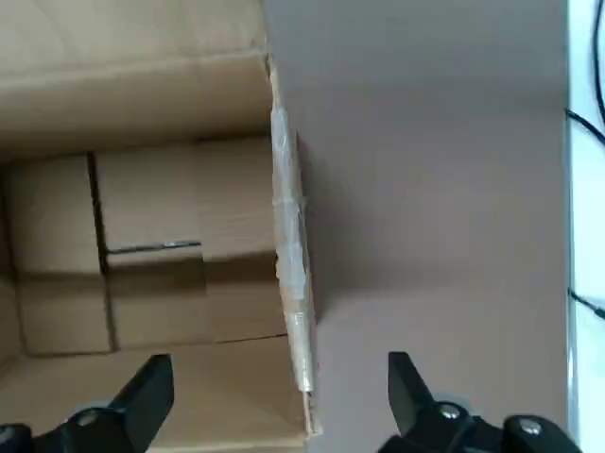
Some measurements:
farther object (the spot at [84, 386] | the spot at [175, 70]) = the spot at [84, 386]
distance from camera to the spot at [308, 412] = 0.216 m
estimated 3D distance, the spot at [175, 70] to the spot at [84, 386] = 0.302 m
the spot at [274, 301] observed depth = 0.409 m
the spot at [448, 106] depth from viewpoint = 0.396 m
